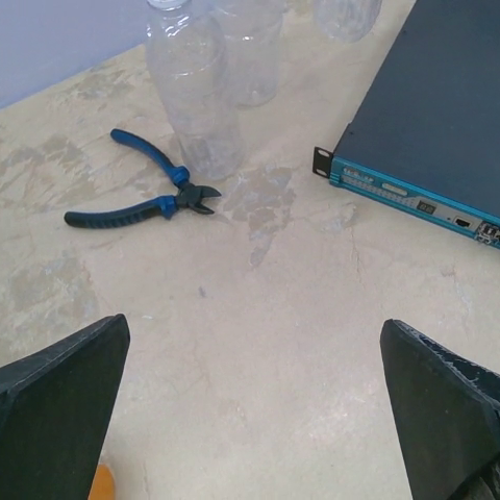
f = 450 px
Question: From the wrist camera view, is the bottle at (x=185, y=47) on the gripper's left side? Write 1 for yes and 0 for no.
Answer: 1

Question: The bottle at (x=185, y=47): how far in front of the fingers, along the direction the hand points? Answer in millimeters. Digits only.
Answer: 246

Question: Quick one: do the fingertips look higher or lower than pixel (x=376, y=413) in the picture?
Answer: higher

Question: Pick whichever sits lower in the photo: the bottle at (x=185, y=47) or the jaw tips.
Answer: the jaw tips

